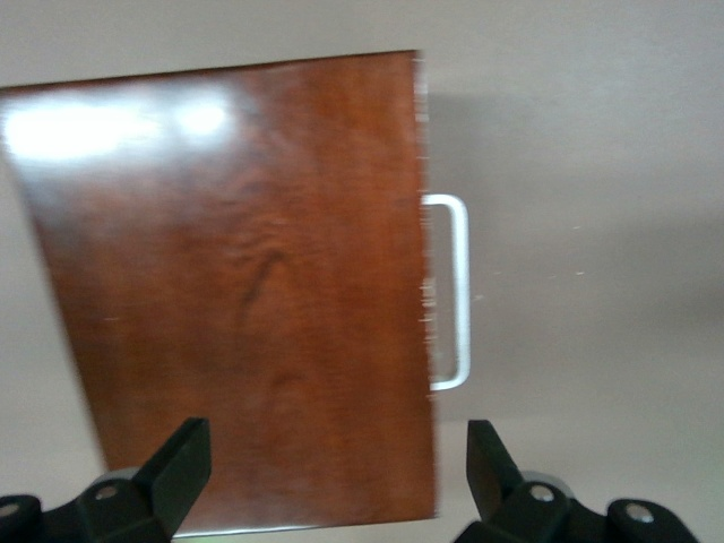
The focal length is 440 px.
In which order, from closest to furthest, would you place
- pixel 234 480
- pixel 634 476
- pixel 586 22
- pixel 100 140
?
pixel 100 140 < pixel 234 480 < pixel 586 22 < pixel 634 476

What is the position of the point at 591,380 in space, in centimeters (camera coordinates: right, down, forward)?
(28.3, 13.1, 54.7)

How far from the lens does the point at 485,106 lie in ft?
1.509

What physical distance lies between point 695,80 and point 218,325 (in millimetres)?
523

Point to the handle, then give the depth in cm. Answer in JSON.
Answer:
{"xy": [462, 292], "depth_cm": 51.7}

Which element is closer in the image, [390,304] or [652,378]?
[390,304]

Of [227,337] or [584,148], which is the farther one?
[584,148]

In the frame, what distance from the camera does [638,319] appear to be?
52.4cm

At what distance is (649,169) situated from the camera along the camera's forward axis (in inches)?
18.72

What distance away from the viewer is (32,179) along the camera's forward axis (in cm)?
27.3

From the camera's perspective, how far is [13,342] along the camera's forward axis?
1.760 feet

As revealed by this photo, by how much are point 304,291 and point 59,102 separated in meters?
0.186

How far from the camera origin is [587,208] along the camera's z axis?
0.489m

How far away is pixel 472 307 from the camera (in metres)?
0.522

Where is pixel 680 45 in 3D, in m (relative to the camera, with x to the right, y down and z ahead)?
(0.319, -0.234, 0.442)

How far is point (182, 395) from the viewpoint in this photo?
0.316 metres

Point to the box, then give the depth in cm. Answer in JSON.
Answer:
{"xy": [250, 294], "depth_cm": 29.4}

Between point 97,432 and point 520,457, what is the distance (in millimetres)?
496

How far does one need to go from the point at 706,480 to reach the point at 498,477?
26.61 inches
